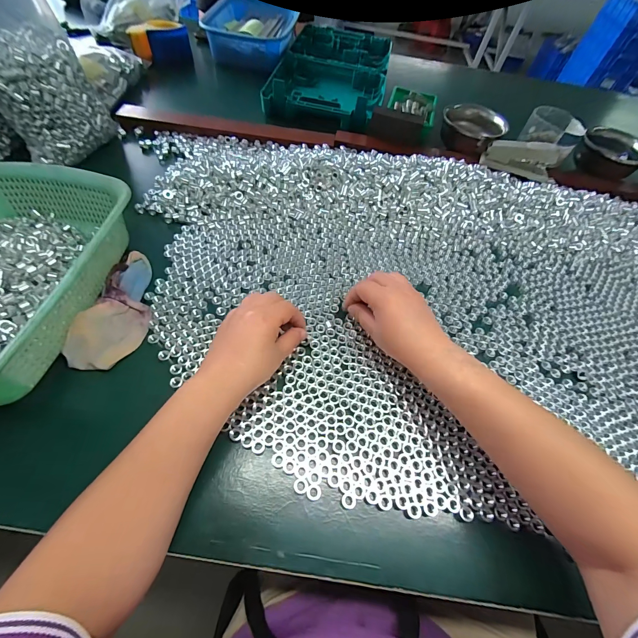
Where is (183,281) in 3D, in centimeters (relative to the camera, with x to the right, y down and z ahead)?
(-17.4, -4.9, 39.8)

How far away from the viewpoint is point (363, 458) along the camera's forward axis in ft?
0.991

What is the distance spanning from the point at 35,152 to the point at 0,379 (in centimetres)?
40.5

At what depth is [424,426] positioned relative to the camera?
32.5cm

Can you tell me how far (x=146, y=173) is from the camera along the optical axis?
55.9 centimetres

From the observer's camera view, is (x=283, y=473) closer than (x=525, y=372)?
Yes

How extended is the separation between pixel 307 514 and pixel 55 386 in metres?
0.285

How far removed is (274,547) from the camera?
264mm

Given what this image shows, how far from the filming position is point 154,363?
1.110ft

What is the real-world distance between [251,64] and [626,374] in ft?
3.092

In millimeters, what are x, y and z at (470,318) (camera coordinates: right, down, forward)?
(201, 0, 412)

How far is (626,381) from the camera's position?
1.246ft

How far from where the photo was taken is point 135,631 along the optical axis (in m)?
0.369

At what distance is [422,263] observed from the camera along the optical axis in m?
0.455

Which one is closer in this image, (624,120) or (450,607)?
(450,607)

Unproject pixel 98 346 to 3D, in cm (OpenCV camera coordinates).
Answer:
(-23.3, 2.9, 32.8)

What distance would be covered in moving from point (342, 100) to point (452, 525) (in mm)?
849

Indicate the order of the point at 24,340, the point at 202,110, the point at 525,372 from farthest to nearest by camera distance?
the point at 202,110
the point at 525,372
the point at 24,340

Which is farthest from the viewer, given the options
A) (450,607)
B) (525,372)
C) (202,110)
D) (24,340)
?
(202,110)

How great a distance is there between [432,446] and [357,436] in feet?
0.252

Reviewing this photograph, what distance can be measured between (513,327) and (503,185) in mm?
269

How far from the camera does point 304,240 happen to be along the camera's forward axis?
0.461 metres

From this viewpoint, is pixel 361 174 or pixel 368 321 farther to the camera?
pixel 361 174
